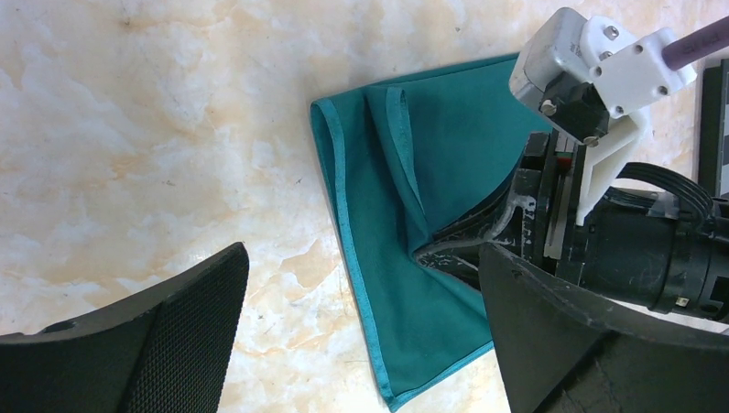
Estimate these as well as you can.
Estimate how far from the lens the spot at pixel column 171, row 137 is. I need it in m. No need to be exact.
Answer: 0.21 m
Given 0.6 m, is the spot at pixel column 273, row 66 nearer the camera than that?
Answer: yes
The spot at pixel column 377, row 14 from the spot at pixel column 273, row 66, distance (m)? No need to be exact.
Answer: 0.08 m
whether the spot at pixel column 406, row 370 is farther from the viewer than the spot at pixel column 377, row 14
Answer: yes
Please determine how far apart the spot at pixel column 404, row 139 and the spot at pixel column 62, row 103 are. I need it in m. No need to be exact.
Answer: 0.19 m
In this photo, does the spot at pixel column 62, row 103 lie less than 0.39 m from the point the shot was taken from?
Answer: yes
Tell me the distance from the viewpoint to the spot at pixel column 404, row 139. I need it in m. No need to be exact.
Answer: 0.26 m
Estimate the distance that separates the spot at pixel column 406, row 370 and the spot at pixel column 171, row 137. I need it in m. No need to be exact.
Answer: 0.24 m
